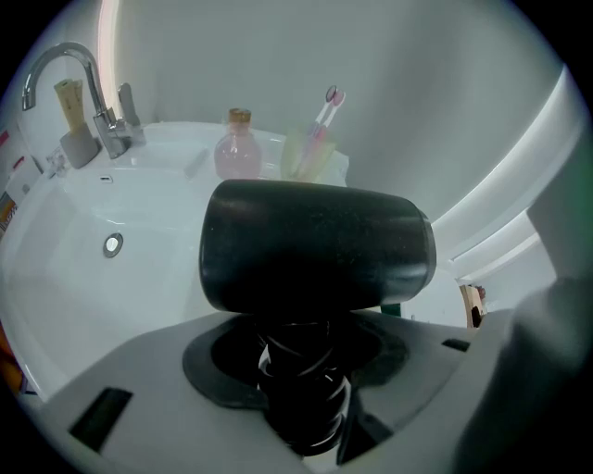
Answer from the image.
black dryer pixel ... (315, 245)
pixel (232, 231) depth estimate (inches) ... 2.4
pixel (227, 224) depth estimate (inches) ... 2.4
